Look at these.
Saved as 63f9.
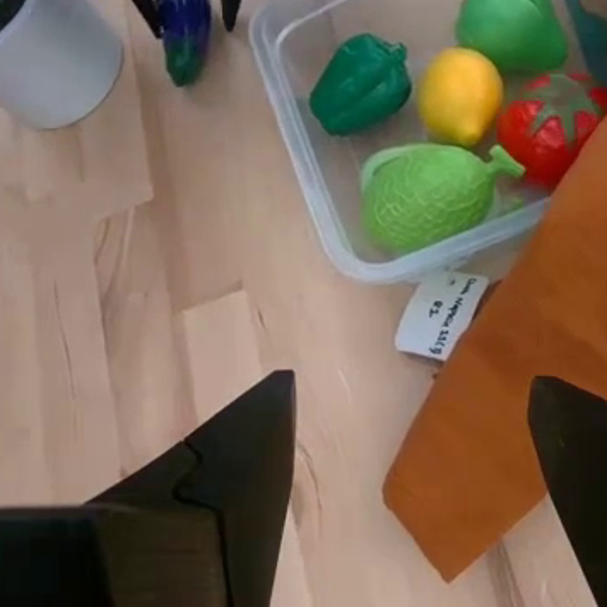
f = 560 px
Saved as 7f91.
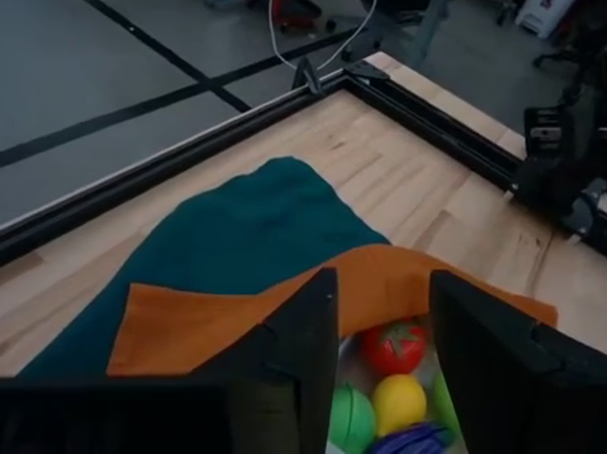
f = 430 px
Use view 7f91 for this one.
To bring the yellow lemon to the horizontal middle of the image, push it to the left.
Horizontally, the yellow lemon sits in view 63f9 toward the right.
